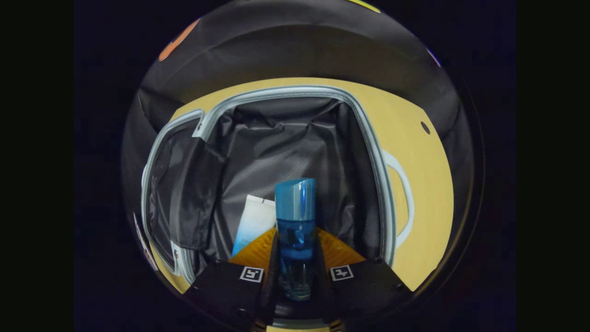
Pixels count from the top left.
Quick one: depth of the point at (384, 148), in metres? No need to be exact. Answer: 0.28 metres
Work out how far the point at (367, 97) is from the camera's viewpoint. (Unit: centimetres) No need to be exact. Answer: 35 centimetres
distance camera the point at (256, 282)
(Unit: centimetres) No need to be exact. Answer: 6 centimetres
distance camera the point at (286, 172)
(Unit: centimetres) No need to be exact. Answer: 23 centimetres
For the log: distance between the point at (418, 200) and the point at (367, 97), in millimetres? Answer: 358 millimetres
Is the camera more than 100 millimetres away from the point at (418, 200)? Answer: yes
